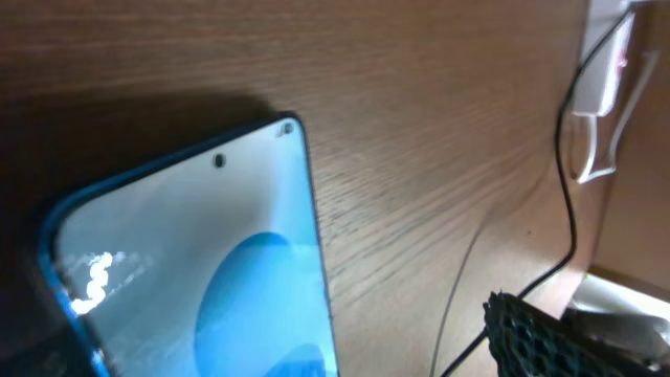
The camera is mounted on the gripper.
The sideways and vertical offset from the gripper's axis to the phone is 3.7 centimeters left and 2.0 centimeters up.
